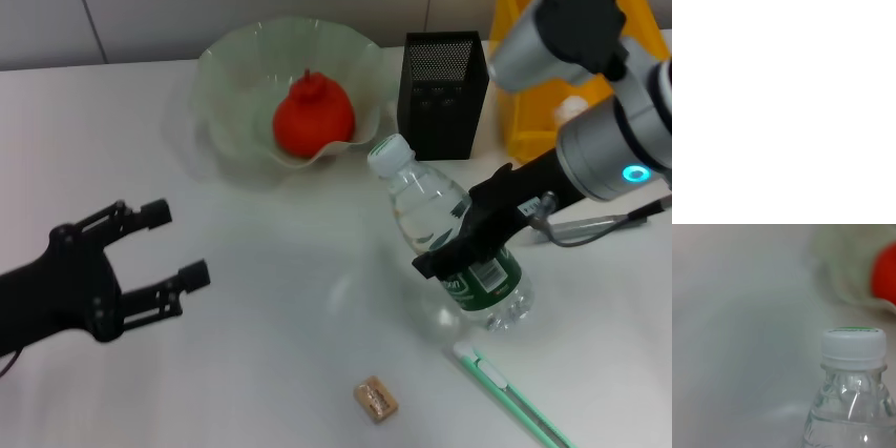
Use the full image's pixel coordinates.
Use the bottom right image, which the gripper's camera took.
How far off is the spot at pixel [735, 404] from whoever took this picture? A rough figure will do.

around 30 cm

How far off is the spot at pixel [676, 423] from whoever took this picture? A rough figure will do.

around 29 cm

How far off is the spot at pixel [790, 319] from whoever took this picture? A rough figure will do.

around 35 cm

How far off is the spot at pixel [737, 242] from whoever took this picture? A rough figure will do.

around 43 cm

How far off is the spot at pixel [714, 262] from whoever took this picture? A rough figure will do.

around 41 cm

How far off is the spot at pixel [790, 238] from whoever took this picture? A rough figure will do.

around 42 cm

